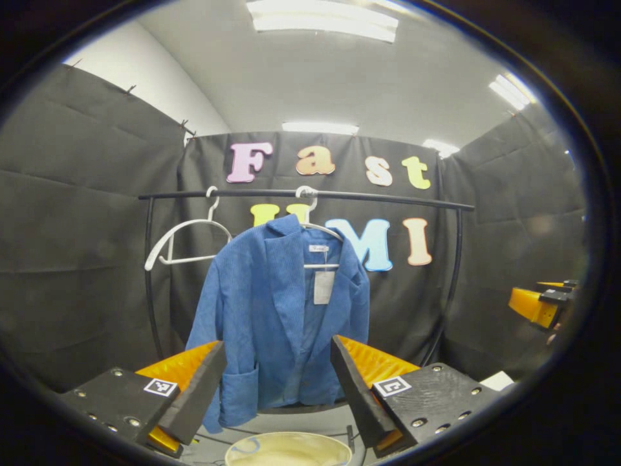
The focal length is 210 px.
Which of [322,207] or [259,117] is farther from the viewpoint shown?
[259,117]

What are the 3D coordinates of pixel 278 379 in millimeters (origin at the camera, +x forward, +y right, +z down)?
(392, -58, 418)

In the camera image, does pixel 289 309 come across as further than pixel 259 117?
No

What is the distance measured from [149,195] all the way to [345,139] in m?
1.144

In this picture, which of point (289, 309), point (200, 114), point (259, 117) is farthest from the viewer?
point (259, 117)

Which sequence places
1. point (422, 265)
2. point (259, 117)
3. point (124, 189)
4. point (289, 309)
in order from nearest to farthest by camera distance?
point (289, 309) < point (124, 189) < point (422, 265) < point (259, 117)

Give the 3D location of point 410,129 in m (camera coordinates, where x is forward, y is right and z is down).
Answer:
(2.537, 1.628, -1.764)

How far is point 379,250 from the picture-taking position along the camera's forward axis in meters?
1.029

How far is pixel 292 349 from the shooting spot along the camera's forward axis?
0.357 m

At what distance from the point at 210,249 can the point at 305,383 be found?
99.7 cm

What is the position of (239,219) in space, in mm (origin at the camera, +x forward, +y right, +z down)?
(1222, -440, -96)

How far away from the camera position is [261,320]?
371 mm

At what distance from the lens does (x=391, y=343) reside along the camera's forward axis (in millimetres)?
976

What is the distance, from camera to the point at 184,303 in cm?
107.5

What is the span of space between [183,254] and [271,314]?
105.9cm

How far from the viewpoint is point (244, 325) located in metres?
0.347

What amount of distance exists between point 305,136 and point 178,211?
1053mm

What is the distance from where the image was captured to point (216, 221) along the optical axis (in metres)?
1.208

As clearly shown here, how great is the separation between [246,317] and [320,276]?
0.780ft

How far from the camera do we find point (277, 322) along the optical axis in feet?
1.198

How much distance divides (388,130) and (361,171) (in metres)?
2.331

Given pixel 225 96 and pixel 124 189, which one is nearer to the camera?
pixel 124 189

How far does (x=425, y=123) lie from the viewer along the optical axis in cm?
226.2
